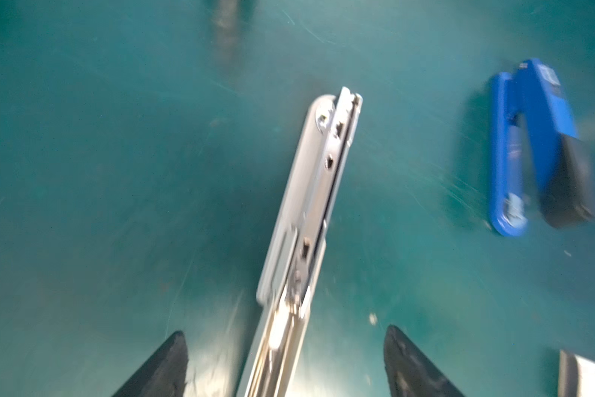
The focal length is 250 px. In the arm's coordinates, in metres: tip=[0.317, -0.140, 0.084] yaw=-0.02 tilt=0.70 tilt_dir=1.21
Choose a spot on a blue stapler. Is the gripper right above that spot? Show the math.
Blue stapler: pixel (526, 93)
Where the gripper would land: (250, 299)
Error right in the picture ≈ 0.244 m
Error up in the picture ≈ 0.156 m
Picture right, in the arm's axes = (cos(yaw), sin(yaw)) = (cos(-0.02), sin(-0.02)) = (1.000, -0.020)
Picture up, in the arm's axes = (-sin(yaw), cos(yaw)) = (0.020, 1.000)
Move = error right * picture right + error up * picture up = 0.244 * (1.000, -0.020) + 0.156 * (0.020, 1.000) = (0.247, 0.151) m
New position = tip + move = (0.317, -0.140) + (0.247, 0.151) = (0.564, 0.011) m
Length of the move = sqrt(0.247^2 + 0.151^2) = 0.289 m
Lined up (within 0.02 m)? 0.289 >= 0.02, so no
